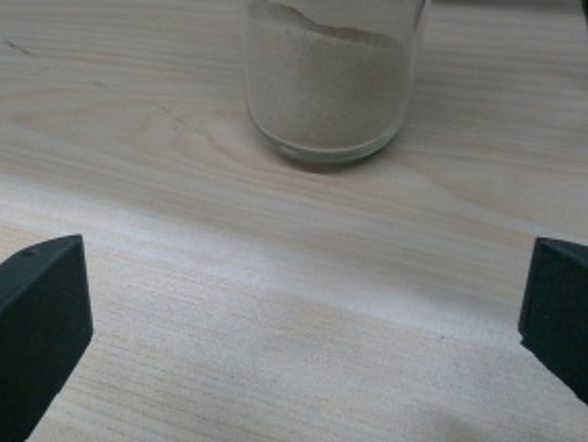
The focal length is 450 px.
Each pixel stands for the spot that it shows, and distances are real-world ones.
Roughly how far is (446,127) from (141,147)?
0.463ft

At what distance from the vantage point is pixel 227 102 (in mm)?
223

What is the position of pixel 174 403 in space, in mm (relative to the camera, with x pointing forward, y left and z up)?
(133, 36, -55)

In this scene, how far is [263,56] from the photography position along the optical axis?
165mm

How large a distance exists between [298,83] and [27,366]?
130 mm

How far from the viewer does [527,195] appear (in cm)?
18.6

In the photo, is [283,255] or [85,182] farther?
[85,182]

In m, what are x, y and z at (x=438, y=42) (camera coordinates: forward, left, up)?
(0.256, -0.080, 0.100)

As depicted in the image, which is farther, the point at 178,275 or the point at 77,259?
the point at 178,275

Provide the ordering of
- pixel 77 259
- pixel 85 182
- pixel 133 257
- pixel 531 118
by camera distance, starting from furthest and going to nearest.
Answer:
pixel 531 118 → pixel 85 182 → pixel 133 257 → pixel 77 259

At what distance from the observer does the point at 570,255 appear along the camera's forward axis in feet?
0.278

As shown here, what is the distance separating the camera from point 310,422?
5.16 inches

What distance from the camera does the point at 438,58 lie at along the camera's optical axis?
0.247 metres

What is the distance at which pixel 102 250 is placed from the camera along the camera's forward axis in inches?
6.55

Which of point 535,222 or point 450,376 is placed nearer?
point 450,376

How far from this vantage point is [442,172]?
0.636ft

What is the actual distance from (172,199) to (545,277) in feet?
0.451

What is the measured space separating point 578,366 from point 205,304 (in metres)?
0.108

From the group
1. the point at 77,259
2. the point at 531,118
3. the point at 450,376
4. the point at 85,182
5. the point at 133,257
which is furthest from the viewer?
the point at 531,118

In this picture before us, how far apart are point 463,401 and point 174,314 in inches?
3.72

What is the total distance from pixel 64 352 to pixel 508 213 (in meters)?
0.163

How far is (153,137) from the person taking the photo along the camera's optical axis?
206 mm

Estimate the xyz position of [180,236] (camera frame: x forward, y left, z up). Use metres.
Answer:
(0.171, 0.044, -0.006)
